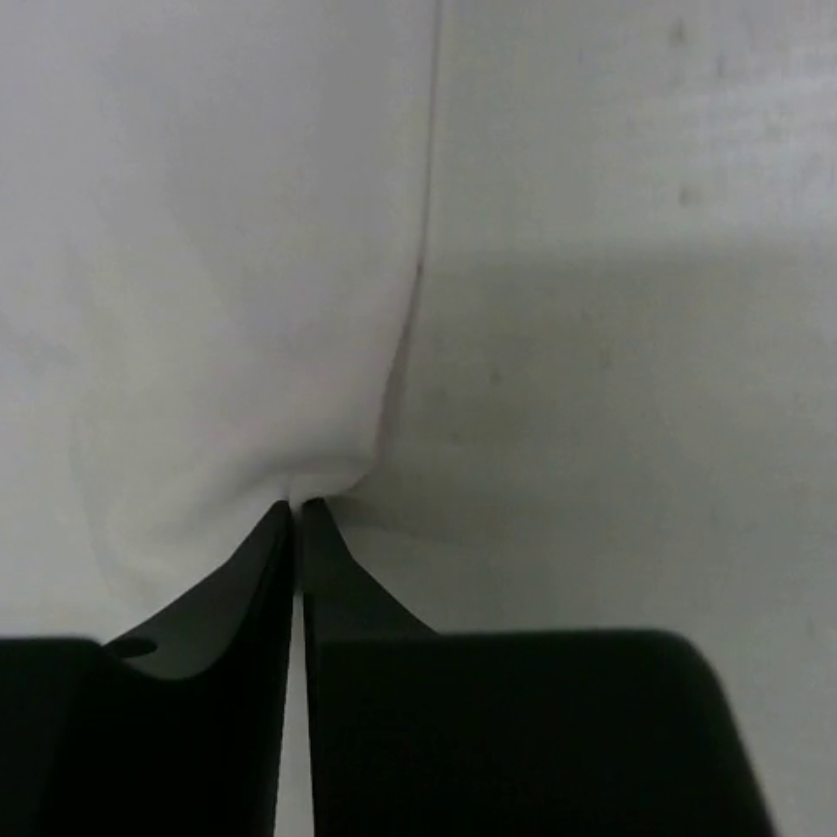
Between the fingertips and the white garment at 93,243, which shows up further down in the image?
the fingertips
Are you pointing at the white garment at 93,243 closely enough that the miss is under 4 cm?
no
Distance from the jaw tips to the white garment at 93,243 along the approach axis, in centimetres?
~6 cm
